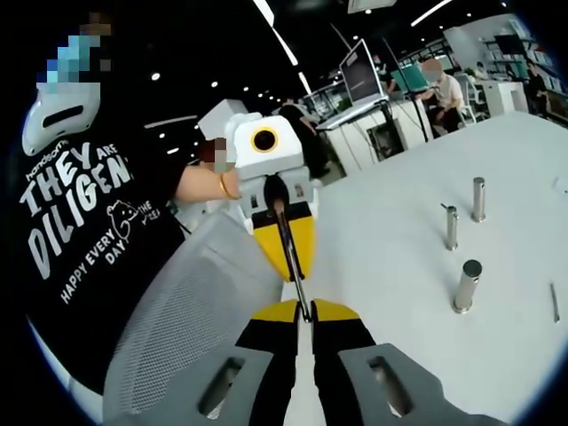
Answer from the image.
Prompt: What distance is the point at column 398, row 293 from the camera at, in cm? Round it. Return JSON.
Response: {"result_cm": 19}

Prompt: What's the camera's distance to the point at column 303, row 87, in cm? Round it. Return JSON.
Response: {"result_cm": 396}

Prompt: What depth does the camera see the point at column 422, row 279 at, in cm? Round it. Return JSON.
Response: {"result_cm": 18}

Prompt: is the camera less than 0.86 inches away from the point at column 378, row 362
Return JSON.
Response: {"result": false}

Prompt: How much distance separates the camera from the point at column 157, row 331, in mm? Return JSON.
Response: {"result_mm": 158}

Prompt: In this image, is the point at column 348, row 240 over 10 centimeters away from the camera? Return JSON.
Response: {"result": true}

